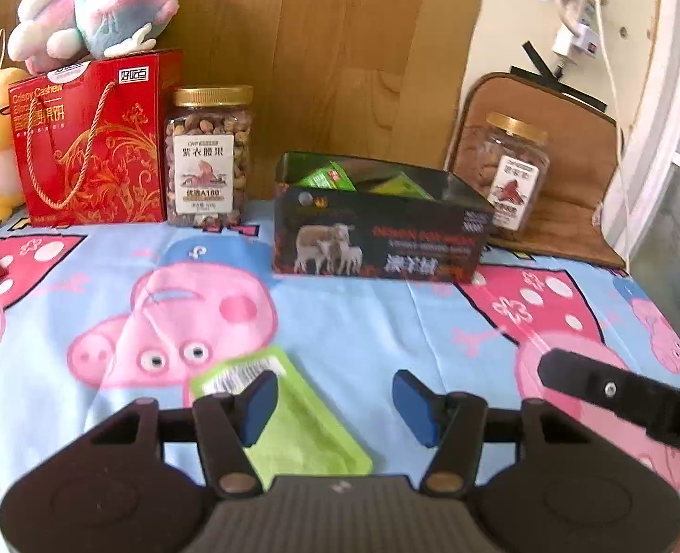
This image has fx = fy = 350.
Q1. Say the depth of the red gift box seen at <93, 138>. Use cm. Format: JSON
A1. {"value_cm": 28.1}

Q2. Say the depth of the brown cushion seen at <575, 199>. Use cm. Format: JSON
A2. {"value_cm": 54.2}

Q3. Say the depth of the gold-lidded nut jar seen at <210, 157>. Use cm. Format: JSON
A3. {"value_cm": 32.1}

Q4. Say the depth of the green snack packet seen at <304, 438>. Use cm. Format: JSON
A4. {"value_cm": 17.6}

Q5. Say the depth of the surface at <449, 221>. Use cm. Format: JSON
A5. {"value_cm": 29.7}

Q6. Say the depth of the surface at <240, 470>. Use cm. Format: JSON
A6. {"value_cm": 6.0}

